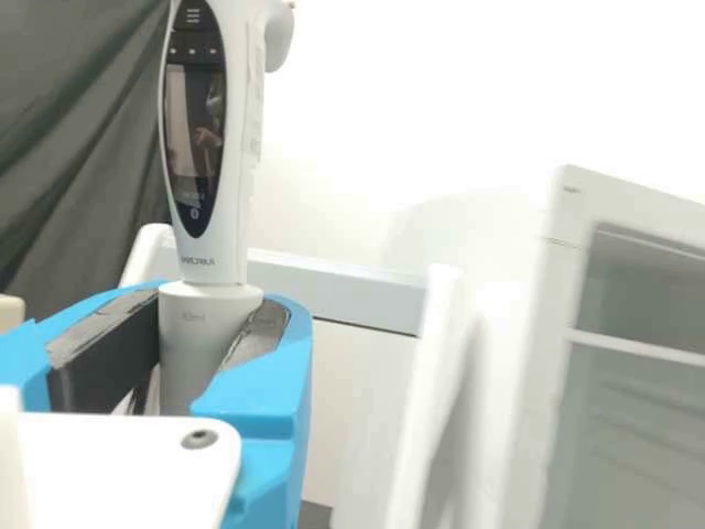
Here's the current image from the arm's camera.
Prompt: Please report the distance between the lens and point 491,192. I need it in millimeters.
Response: 415 millimeters

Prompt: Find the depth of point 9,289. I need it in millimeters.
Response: 1002 millimeters

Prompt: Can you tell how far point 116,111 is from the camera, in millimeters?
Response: 1171 millimeters

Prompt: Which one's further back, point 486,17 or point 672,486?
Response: point 486,17

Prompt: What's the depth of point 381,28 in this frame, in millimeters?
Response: 1197 millimeters

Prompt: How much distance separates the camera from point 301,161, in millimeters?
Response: 1231 millimeters

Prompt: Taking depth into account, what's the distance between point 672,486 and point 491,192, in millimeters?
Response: 382 millimeters

